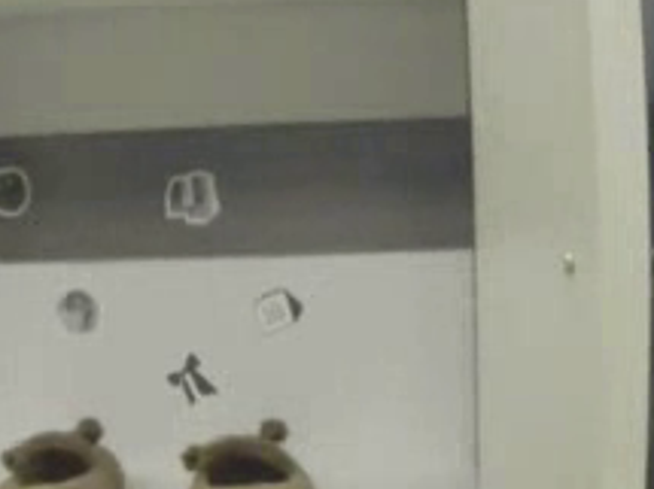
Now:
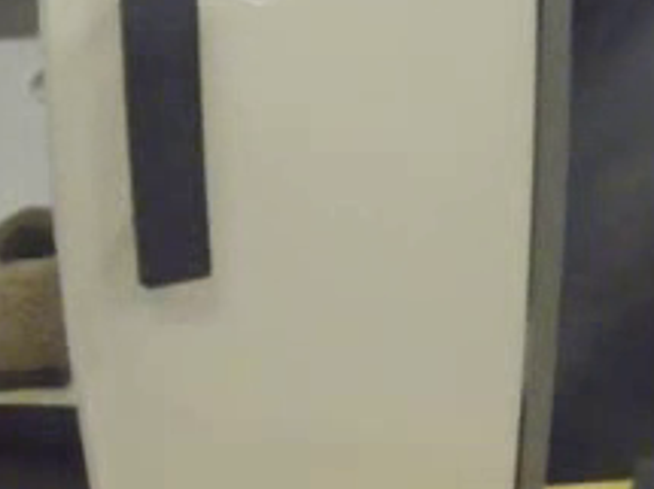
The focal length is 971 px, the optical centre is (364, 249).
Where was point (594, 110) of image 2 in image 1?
hidden
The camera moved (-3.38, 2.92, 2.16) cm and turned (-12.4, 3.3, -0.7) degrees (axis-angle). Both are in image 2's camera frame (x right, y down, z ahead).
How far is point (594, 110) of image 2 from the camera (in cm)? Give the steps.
Match in image 1: hidden, so can't triangulate
Depth by eye ≈ 107.9 cm
